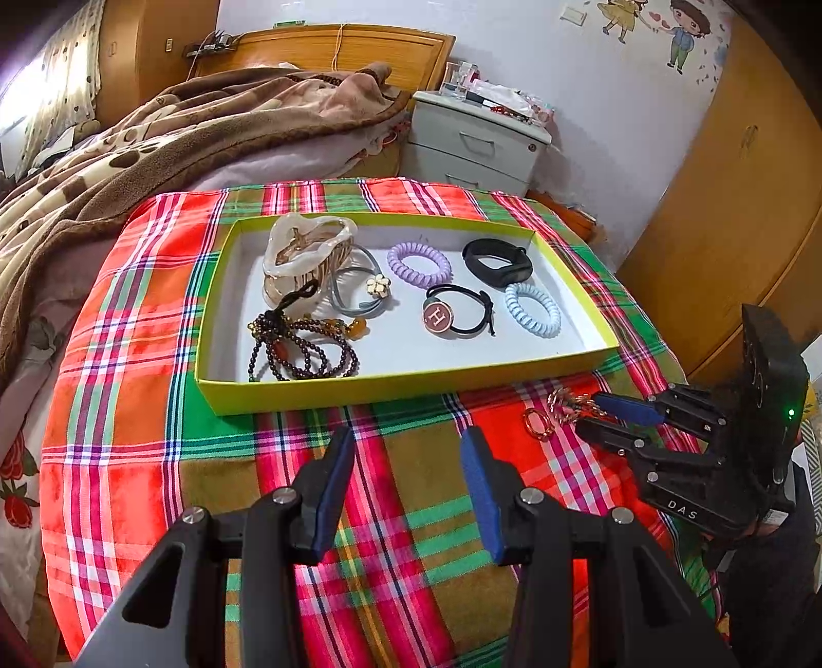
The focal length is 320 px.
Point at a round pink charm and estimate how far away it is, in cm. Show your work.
Pixel: (437, 316)
Endpoints: (424, 325), (451, 308)
Size in pixels = √((451 - 424)² + (325 - 308)²) = 32 px
Real size ≈ 2.0 cm
Distance from the camera = focal length × real size / size in pixels = 320 × 2.0 / 32 = 20.0 cm
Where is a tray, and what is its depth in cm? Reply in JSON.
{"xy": [404, 360], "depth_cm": 19.3}
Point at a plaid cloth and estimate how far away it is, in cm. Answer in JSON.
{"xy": [406, 588], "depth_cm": 11.7}
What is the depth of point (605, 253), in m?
1.197
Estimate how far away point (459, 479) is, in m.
0.156
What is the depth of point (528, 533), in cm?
6.3
